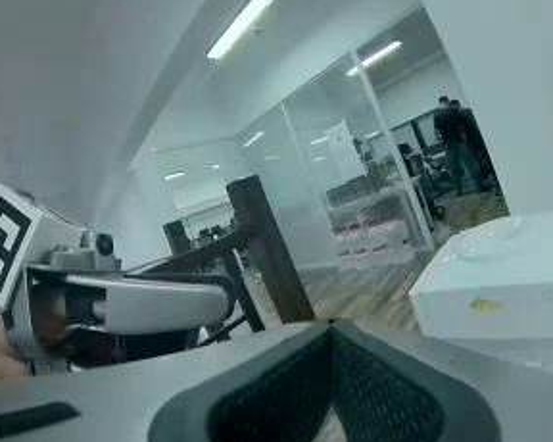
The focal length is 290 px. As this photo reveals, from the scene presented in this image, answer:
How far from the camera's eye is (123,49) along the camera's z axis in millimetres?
2072

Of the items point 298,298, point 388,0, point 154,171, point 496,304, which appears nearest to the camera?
point 496,304

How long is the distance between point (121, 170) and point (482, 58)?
3.634 m

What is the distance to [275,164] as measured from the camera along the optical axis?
157.44 inches

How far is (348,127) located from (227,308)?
10.607 feet

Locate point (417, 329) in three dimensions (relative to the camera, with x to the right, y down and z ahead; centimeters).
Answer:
(88.2, 73.1, 171.4)

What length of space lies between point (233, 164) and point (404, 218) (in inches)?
101.97

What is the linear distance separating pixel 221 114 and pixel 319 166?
1.768 meters

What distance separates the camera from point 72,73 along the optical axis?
3027 mm

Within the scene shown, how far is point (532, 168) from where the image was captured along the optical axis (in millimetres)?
554

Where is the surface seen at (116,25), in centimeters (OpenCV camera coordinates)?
(-148.5, -162.5, 211.5)

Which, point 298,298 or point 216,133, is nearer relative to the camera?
point 298,298

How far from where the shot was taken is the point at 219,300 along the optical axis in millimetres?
188

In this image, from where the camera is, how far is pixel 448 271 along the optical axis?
470 millimetres

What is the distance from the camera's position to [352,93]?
2932mm

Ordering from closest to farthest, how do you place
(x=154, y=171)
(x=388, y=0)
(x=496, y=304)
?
(x=496, y=304)
(x=388, y=0)
(x=154, y=171)

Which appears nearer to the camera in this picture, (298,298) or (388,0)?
(298,298)

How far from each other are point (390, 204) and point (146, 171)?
3.022 m

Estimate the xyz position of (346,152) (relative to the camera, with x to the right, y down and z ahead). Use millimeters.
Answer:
(802, -785, 3218)

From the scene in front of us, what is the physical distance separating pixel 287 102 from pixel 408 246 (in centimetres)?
228.1

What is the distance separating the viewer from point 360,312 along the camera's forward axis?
2323 millimetres

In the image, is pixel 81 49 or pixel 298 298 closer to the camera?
pixel 298 298

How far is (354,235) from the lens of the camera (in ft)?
10.781
